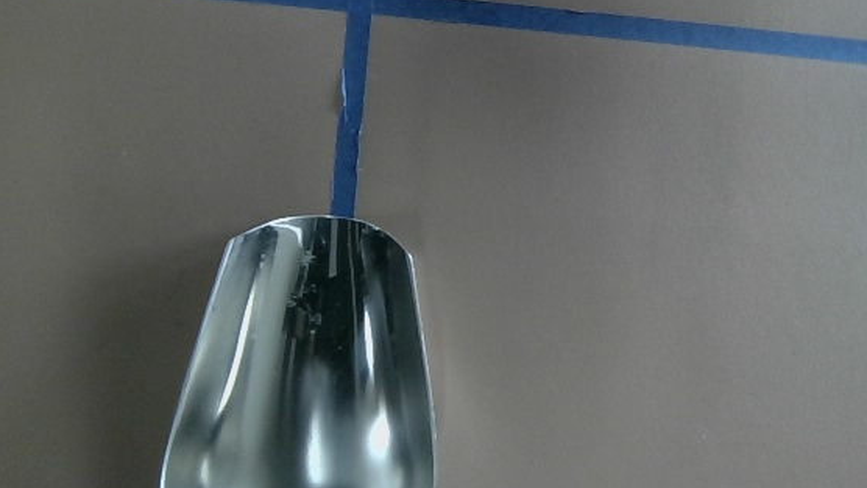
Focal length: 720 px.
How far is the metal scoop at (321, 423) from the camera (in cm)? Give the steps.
Actual span ≈ 9.6 cm
Opposite edges: (173, 423), (434, 423)
Span in pixels = 434 − 173 = 261 px
Depth = focal length × actual span ÷ span in pixels = 720 × 9.6 ÷ 261 = 26.5 cm
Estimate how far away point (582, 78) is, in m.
0.30
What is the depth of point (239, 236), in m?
0.28
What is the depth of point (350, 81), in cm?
29.8
